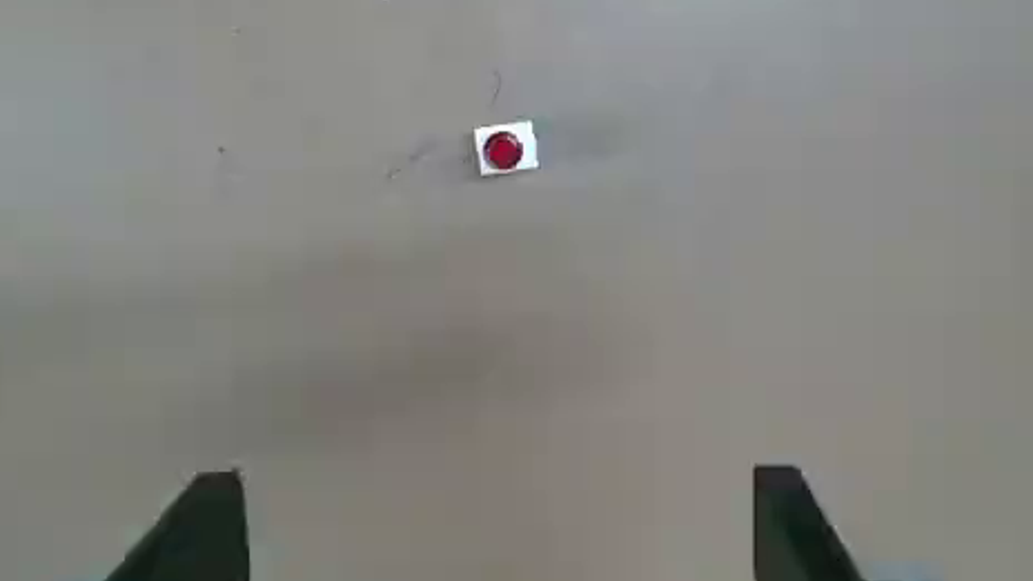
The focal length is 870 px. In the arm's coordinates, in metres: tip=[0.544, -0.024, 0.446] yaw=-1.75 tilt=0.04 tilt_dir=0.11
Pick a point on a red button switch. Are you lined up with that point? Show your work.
Red button switch: pixel (504, 152)
Where the gripper would land: (553, 204)
Offset right in the image ≈ -0.028 m
Offset up in the image ≈ 0.040 m
Image right, in the arm's axes = (cos(yaw), sin(yaw)) = (cos(-1.75), sin(-1.75)) = (-0.178, -0.984)
Image up, in the arm's axes = (-sin(yaw), cos(yaw)) = (0.984, -0.178)
Move = offset right × image right + offset up × image up = -0.028 × (-0.178, -0.984) + 0.040 × (0.984, -0.178) = (0.044, 0.020) m
New position = tip + move = (0.544, -0.024) + (0.044, 0.020) = (0.588, -0.004) m
Distance to move = √(0.044² + 0.020²) = 0.048 m
Lined up (within 0.02 m)? 0.048 ≥ 0.02, so no
